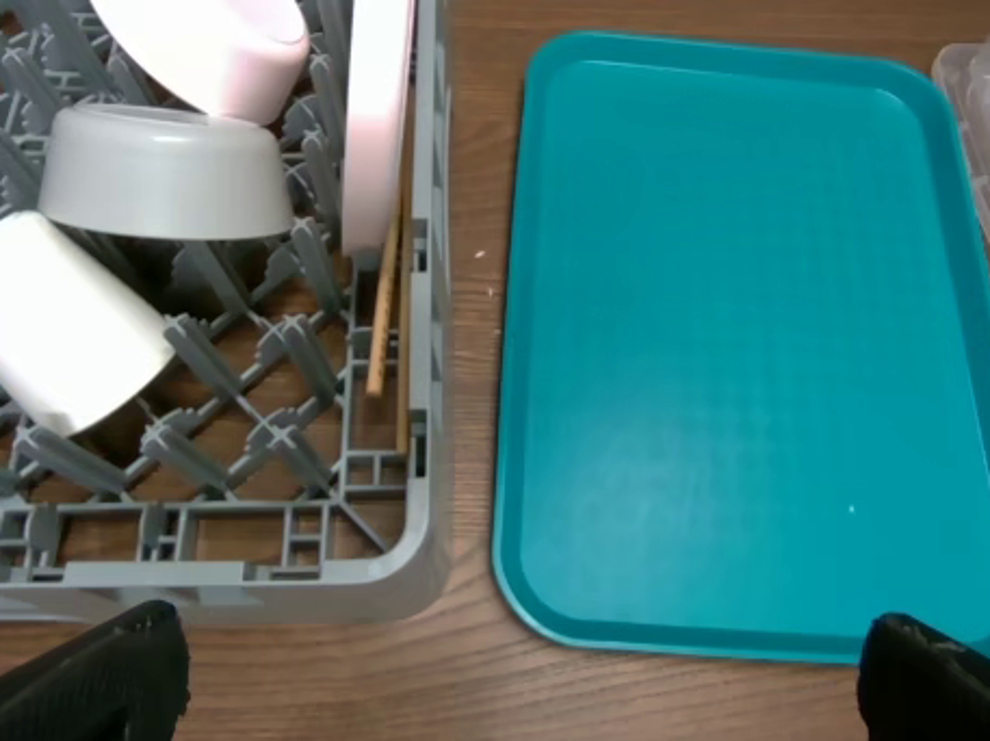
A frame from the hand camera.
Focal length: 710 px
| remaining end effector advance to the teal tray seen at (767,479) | 26.5 centimeters |
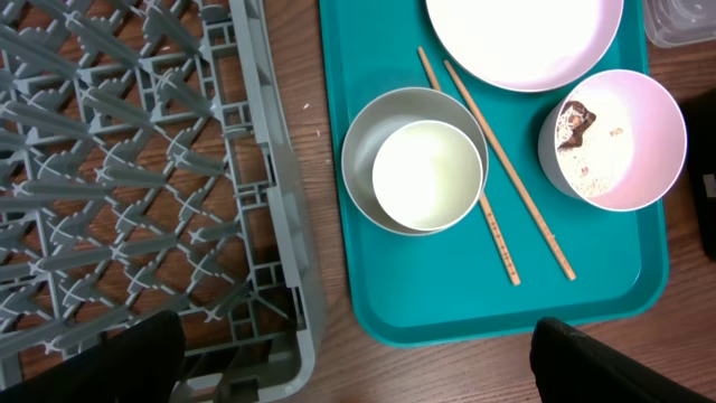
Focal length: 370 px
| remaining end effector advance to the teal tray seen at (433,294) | 19.8 centimeters |
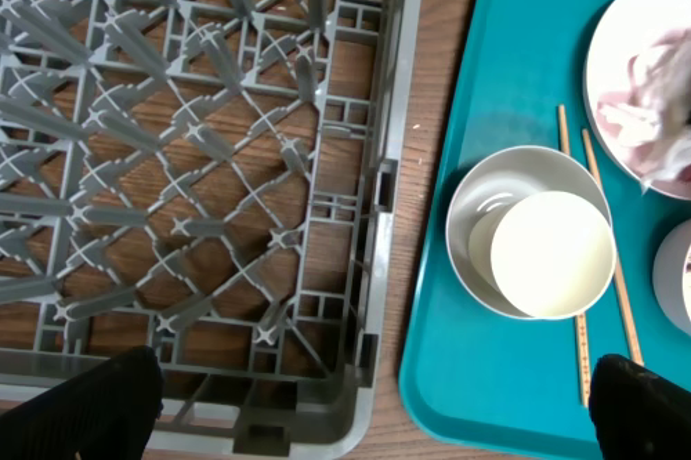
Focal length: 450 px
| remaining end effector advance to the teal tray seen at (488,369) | 18.9 centimeters |
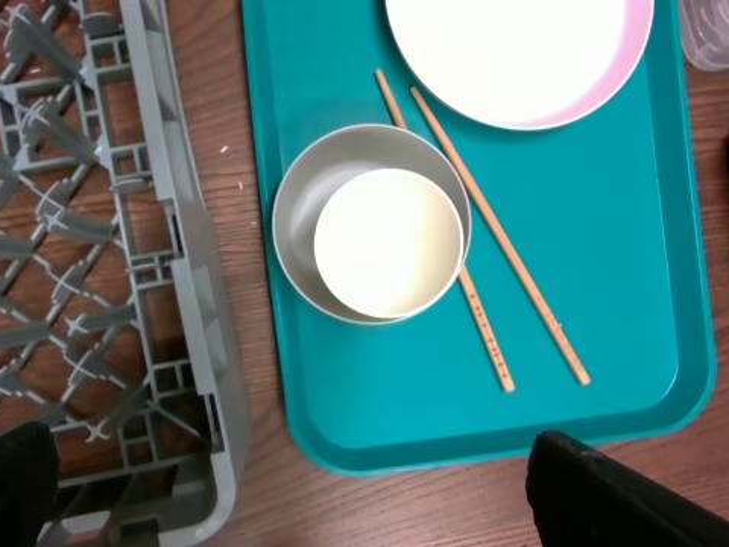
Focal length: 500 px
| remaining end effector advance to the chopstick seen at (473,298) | 23.0 centimeters |
